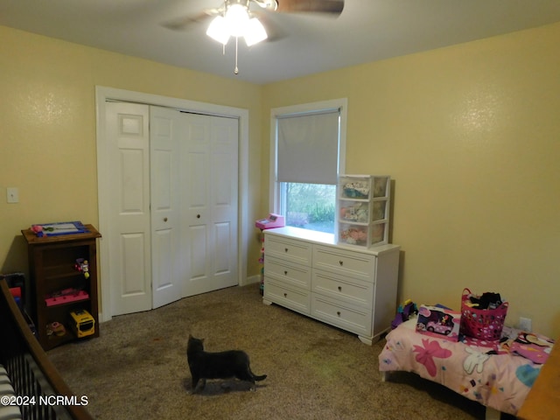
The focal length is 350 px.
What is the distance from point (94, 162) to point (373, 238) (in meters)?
2.53

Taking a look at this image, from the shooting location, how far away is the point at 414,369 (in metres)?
2.28

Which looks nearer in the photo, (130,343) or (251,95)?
(130,343)

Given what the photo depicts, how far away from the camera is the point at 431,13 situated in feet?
7.28

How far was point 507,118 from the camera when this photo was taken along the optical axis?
2.55 m

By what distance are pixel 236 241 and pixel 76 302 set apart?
6.06 ft

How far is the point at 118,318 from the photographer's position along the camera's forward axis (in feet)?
10.9

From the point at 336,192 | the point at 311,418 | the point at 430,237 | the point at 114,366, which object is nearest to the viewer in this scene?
the point at 311,418

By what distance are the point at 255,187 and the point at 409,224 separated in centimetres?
195

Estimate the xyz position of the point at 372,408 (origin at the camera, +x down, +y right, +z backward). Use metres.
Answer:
(1.21, 0.56, -2.15)

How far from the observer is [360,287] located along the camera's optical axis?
295 centimetres

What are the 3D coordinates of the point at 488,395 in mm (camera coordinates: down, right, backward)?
(1039, 1172, -1978)

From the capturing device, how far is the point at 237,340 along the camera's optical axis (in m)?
2.95

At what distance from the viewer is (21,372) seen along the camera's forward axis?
162cm

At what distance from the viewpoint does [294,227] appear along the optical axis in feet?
13.1

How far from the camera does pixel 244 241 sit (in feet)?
14.1

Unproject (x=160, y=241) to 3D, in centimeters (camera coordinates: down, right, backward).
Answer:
(32, -122, -360)

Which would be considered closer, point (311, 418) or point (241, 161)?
point (311, 418)

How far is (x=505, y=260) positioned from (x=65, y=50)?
3832 mm

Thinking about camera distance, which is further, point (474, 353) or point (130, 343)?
point (130, 343)

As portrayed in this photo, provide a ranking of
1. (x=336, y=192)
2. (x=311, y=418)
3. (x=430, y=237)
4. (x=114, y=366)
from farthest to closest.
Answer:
(x=336, y=192) → (x=430, y=237) → (x=114, y=366) → (x=311, y=418)

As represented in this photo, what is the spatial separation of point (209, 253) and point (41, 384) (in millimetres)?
2729

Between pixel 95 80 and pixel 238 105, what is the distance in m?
1.53
